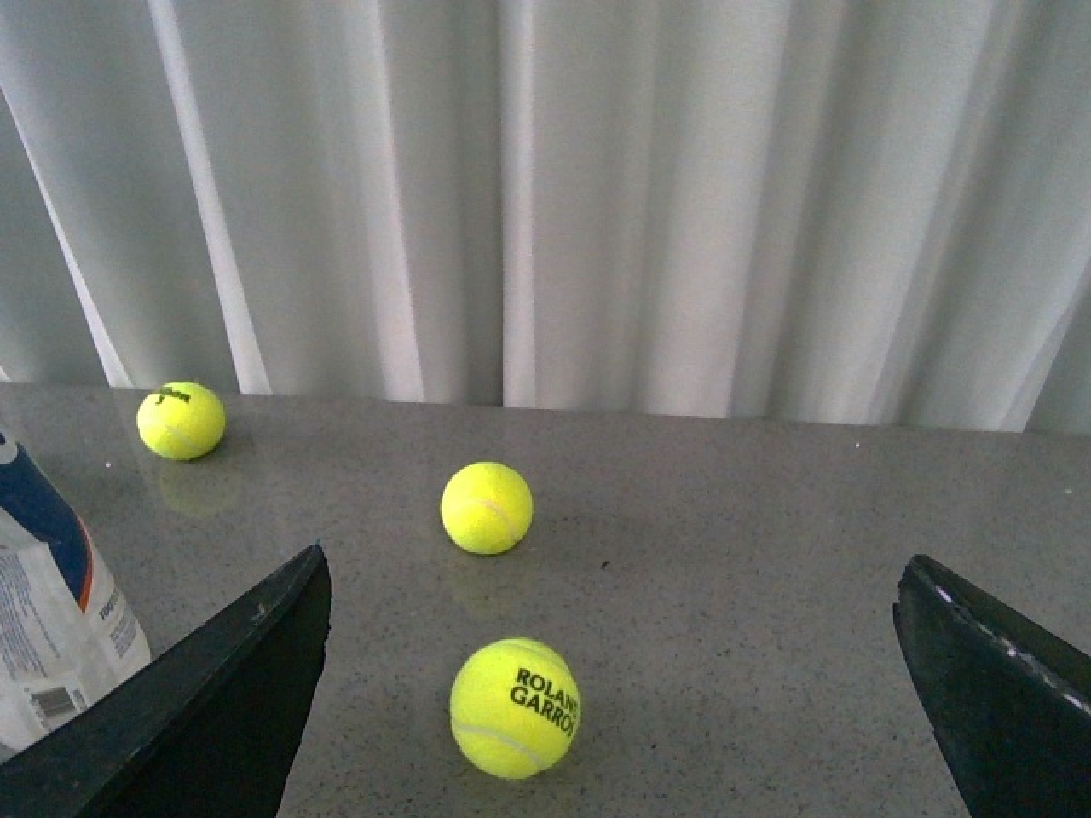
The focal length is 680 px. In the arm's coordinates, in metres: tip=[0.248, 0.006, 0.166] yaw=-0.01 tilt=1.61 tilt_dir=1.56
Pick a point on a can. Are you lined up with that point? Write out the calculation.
Can: pixel (51, 597)
Spot straight below the gripper: below the image
Error right in the image ≈ -0.209 m
Error up in the image ≈ 0.126 m
Image right, in the arm's axes = (cos(yaw), sin(yaw)) = (cos(-0.01), sin(-0.01)) = (1.000, -0.010)
Image up, in the arm's axes = (-sin(yaw), cos(yaw)) = (0.010, 1.000)
Move = error right × image right + error up × image up = -0.209 × (1.000, -0.010) + 0.126 × (0.010, 1.000) = (-0.208, 0.128) m
Target = tip + move = (0.248, 0.006) + (-0.208, 0.128) = (0.040, 0.134) m
Length of the move = √((-0.208)² + 0.128²) = 0.244 m
Lined up (within 0.02 m)? 0.244 ≥ 0.02, so no
